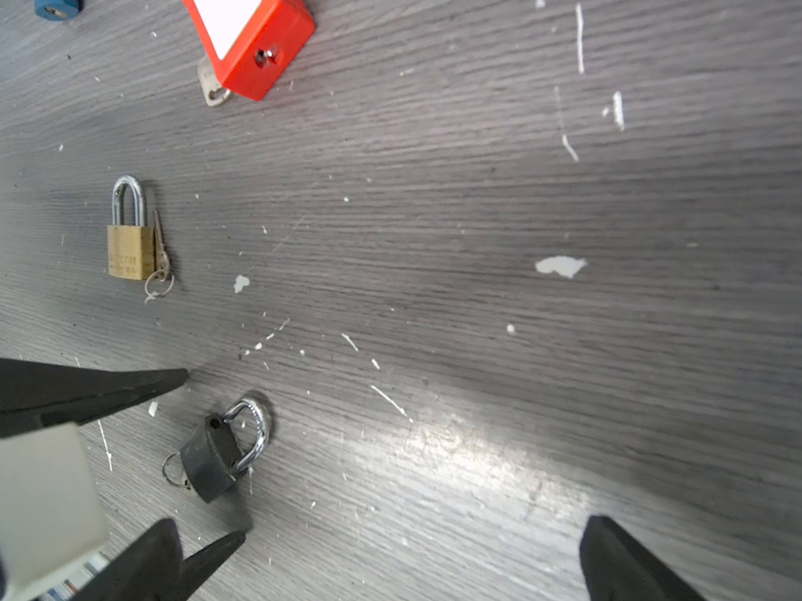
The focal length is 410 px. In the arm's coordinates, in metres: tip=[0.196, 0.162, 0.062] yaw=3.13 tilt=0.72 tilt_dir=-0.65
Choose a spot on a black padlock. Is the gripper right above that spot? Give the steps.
Black padlock: pixel (208, 457)
Spot straight below the gripper: (468, 458)
Error right in the image ≈ -0.120 m
Error up in the image ≈ -0.021 m
Image right, in the arm's axes = (cos(yaw), sin(yaw)) = (cos(3.13), sin(3.13)) = (-1.000, 0.012)
Image up, in the arm's axes = (-sin(yaw), cos(yaw)) = (-0.012, -1.000)
Move = error right * image right + error up * image up = -0.120 * (-1.000, 0.012) + (-0.021) * (-0.012, -1.000) = (0.120, 0.020) m
Goal = tip + move = (0.196, 0.162) + (0.120, 0.020) = (0.316, 0.182) m
Distance to move = sqrt(0.120^2 + 0.020^2) = 0.122 m
Lined up (within 0.02 m)? 0.122 >= 0.02, so no
